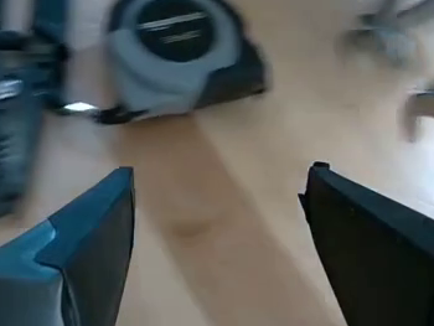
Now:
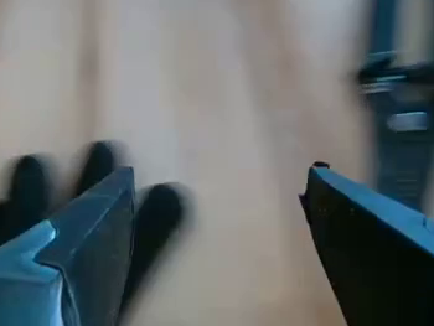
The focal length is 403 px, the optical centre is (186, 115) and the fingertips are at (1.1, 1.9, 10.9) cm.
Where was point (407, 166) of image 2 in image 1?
[6, 135]
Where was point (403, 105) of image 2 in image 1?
[1, 74]
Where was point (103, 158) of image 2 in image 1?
out of view
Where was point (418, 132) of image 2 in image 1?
[15, 98]
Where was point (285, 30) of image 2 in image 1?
out of view
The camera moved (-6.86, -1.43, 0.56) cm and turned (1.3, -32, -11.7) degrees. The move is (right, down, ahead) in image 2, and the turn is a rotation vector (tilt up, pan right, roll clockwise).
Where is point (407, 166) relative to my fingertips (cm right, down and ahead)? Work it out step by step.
Same point in image 1: (6, 135)
Lens distortion: small
With the camera's turn undone = (6, 135) rotated by (-1.3, 32, 11.7) degrees = (239, 131)
Parallax in x = 239 - 407 = -168 px
Pixels from centre = 239 - 186 = 53 px
Depth = (focal length × move right - pixels from centre × move ahead) / parallax = (403 × (-6.86) - 53 × 0.56) / (-168) = (-2764.58 - 29.68) / (-168) = -2794.26 / (-168) = 16.6 cm
Right of the camera = (x - centre x) × depth / focal length = (407 - 186) × 16.6 / 403 = 9.1 cm
Down from the camera = (y - centre y) × depth / focal length = (166 - 115) × 16.6 / 403 = 2.1 cm
Offset = (right, down, depth) - fingertips = (9.1, 2.1, 16.6) - (1.1, 1.9, 10.9) = (8.0, 0.2, 5.7) cm
Would the fingertips close on that exact spot? no
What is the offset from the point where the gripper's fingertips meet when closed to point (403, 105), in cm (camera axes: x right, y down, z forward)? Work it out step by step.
Same point in image 1: (1, 74)
Lens distortion: small
With the camera's turn undone = (1, 74) rotated by (-1.3, 32, 11.7) degrees = (247, 75)
Parallax in x = 247 - 403 = -156 px
Pixels from centre = 247 - 186 = 61 px
Depth = (focal length × move right - pixels from centre × move ahead) / parallax = (403 × (-6.86) - 61 × 0.56) / (-156) = (-2764.58 - 34.16) / (-156) = -2798.74 / (-156) = 17.9 cm
Right of the camera = (x - centre x) × depth / focal length = (403 - 186) × 17.9 / 403 = 9.6 cm
Down from the camera = (y - centre y) × depth / focal length = (105 - 115) × 17.9 / 403 = -0.4 cm
Offset = (right, down, depth) - fingertips = (9.6, -0.4, 17.9) - (1.1, 1.9, 10.9) = (8.5, -2.3, 7.0) cm
Would the fingertips close on that exact spot? no
